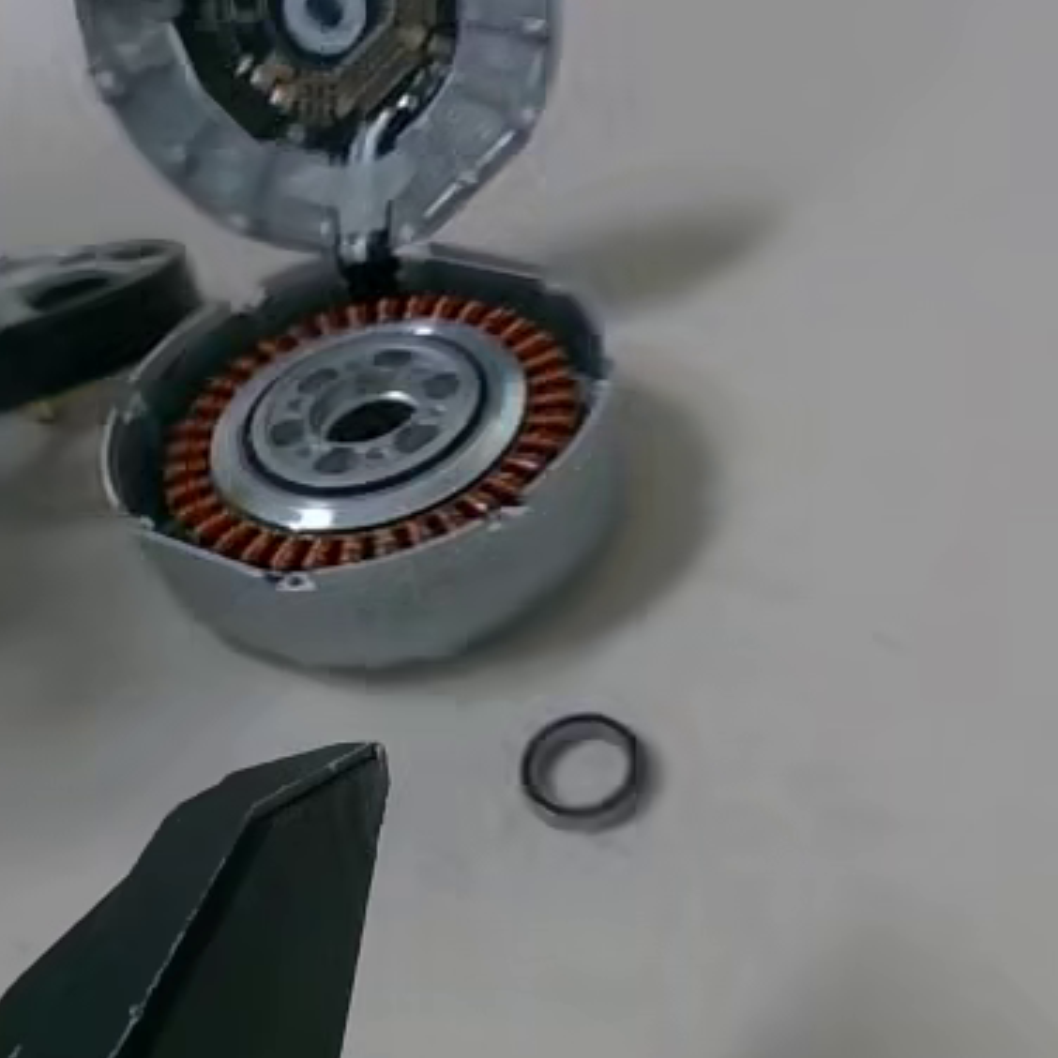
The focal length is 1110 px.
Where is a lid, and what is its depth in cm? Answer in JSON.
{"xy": [327, 113], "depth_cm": 21.9}
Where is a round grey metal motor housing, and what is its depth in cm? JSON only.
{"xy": [420, 606], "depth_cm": 18.2}
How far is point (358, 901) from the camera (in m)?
0.092
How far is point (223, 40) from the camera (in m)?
0.213
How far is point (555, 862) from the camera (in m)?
0.169
